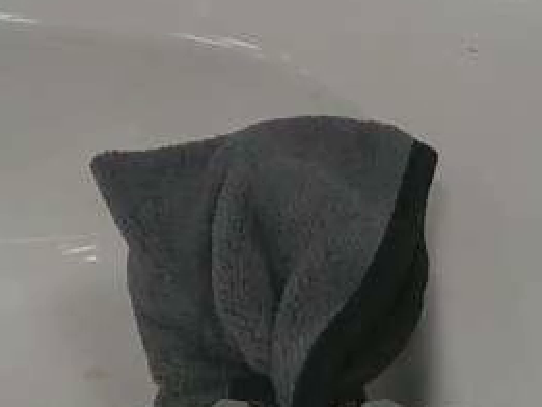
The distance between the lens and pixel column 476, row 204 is 10.2 inches.
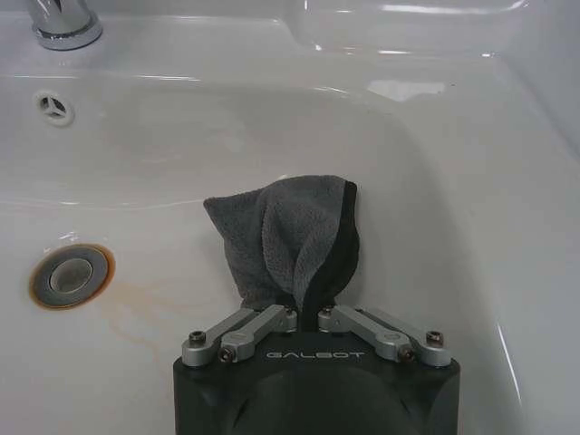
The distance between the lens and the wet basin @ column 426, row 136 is 8.5 inches.
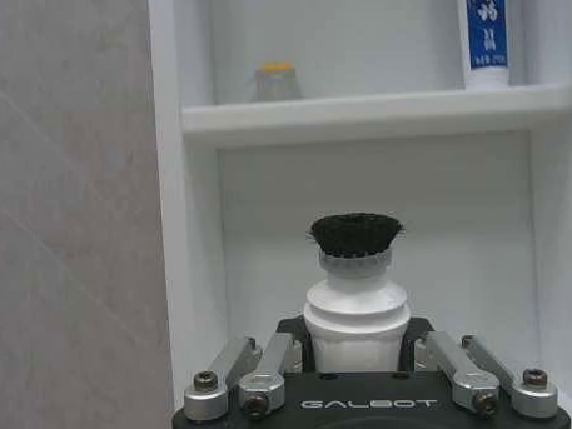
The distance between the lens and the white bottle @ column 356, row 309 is 7.2 inches.
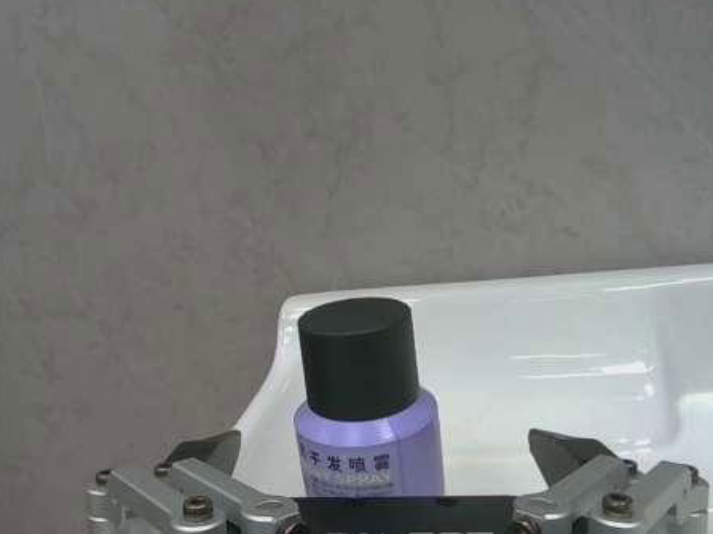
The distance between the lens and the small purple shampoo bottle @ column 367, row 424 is 6.7 inches.
